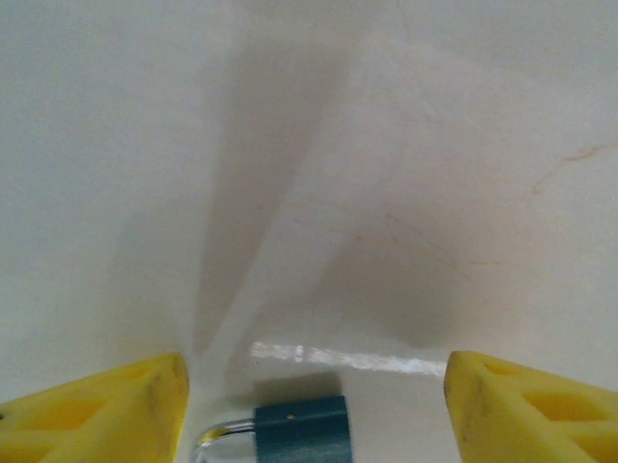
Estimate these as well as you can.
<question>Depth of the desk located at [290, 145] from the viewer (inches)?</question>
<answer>3.1 inches</answer>
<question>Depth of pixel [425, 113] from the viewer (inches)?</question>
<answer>3.1 inches</answer>
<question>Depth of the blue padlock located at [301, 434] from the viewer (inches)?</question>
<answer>3.7 inches</answer>
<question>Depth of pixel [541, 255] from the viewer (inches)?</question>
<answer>3.7 inches</answer>
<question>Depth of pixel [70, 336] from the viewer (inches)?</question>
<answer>3.5 inches</answer>
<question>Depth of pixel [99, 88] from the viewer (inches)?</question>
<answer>2.9 inches</answer>
